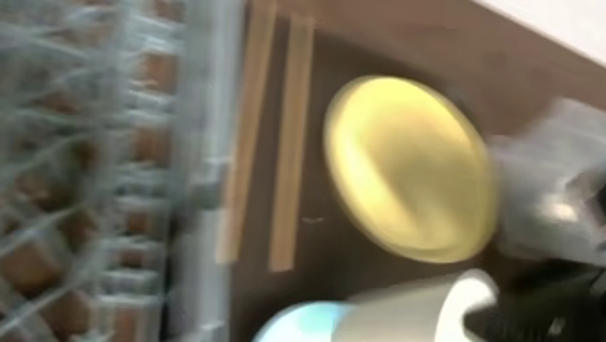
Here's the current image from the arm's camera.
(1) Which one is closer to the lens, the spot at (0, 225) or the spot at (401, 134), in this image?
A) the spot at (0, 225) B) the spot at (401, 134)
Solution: A) the spot at (0, 225)
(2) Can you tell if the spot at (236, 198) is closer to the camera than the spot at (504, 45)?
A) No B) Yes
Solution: B) Yes
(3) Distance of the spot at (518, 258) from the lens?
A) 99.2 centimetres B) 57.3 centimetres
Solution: B) 57.3 centimetres
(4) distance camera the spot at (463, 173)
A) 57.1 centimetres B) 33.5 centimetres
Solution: A) 57.1 centimetres
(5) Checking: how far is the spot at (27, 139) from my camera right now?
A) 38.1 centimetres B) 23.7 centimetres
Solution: A) 38.1 centimetres
